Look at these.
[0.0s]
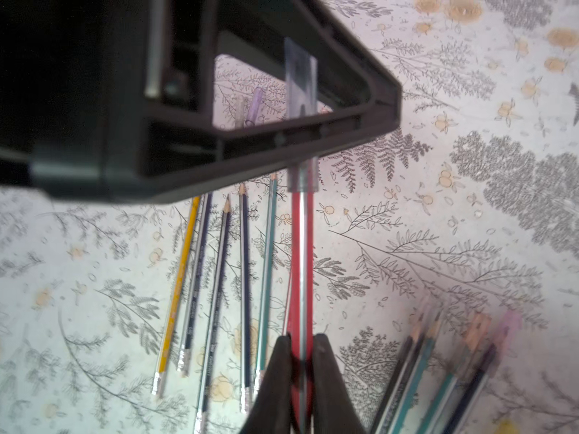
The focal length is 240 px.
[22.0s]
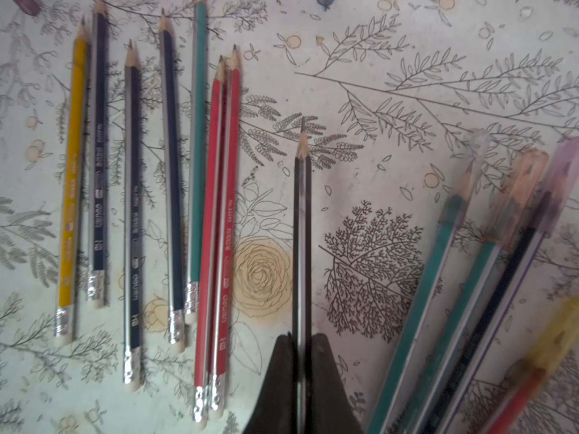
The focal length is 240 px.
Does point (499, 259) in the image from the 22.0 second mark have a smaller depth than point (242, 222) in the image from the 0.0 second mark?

Yes

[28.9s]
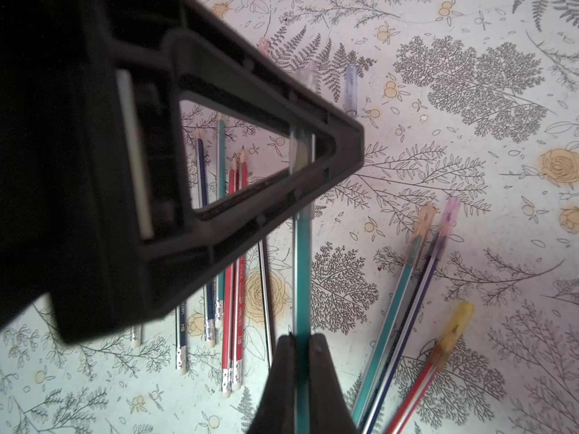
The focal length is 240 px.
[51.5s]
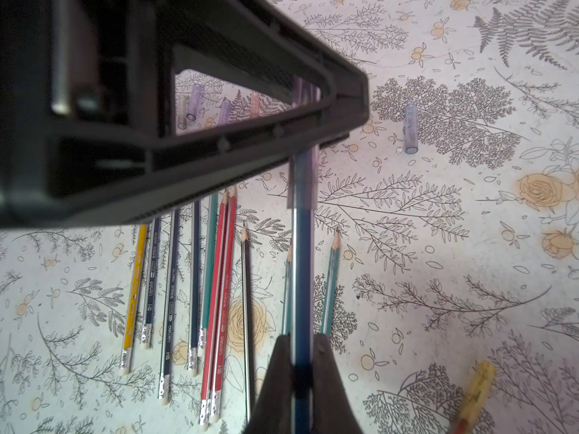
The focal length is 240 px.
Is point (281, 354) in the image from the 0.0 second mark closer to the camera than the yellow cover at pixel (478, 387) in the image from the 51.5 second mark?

Yes

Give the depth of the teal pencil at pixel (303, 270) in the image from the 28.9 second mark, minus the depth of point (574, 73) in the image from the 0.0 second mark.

-14 centimetres

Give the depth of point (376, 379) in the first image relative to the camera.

18 centimetres

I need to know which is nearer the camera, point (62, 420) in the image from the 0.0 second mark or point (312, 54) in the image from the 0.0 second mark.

Point (312, 54) in the image from the 0.0 second mark

